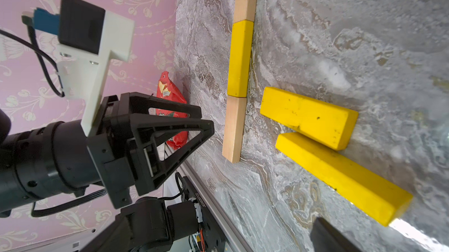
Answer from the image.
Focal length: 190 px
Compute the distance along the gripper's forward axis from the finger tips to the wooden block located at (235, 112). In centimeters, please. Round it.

18 cm

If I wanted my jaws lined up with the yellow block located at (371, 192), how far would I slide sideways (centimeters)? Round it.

right: 9 cm

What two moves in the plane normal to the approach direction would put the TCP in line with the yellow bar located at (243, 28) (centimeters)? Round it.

right: 3 cm, up: 8 cm

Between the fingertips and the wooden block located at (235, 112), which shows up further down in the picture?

the fingertips

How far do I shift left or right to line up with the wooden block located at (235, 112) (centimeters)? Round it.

right: 2 cm

